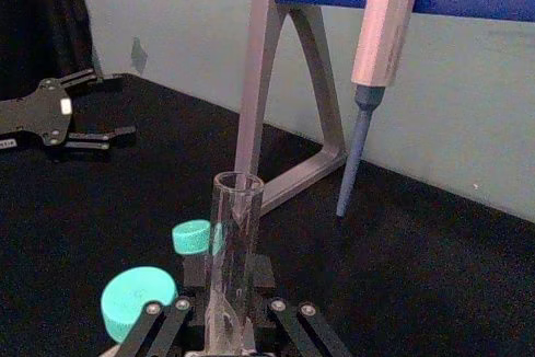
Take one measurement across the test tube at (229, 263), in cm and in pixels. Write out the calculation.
Physical size ≈ 1.6 cm
Opposite edges: (205, 261), (253, 265)
Size in pixels = √((253 − 205)² + (265 − 261)²) = 48 px
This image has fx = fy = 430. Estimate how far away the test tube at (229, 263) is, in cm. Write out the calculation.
Depth = focal length × physical size ÷ size in pixels = 430 × 1.6 ÷ 48 = 14.3 cm
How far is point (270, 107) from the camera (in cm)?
60.9
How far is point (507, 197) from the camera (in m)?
0.39
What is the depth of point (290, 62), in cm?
54.8
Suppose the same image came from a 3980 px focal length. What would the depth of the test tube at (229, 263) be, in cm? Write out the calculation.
Depth = focal length × physical size ÷ size in pixels = 3980 × 1.6 ÷ 48 = 132.7 cm
